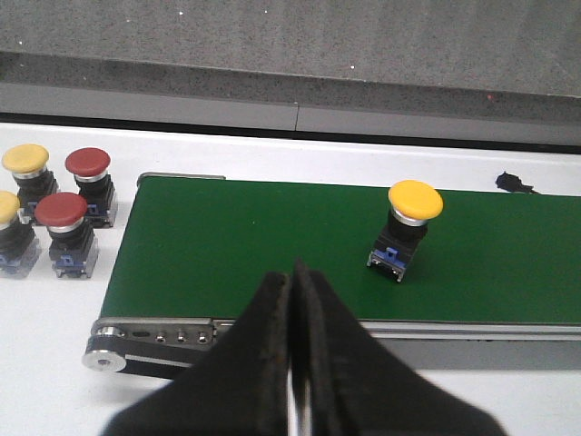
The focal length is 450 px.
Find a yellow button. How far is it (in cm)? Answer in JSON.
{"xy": [412, 197], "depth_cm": 32.9}
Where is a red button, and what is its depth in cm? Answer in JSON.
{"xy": [85, 163], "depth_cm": 41.1}
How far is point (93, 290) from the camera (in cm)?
40.0
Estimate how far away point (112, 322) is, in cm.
30.5
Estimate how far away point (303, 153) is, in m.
0.58
